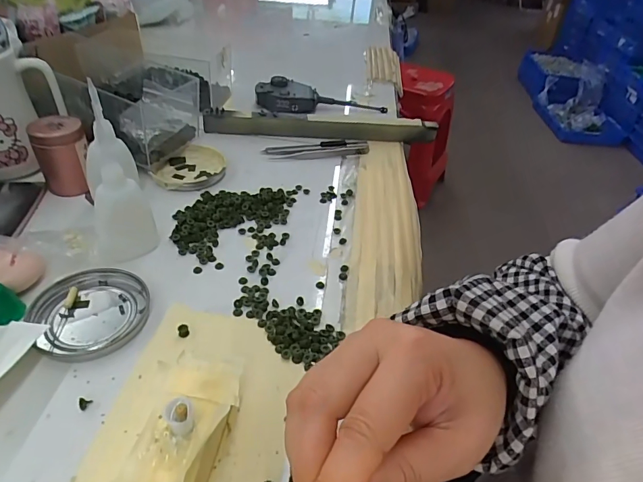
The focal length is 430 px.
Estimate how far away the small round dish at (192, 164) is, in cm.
46.5
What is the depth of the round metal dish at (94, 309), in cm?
30.9
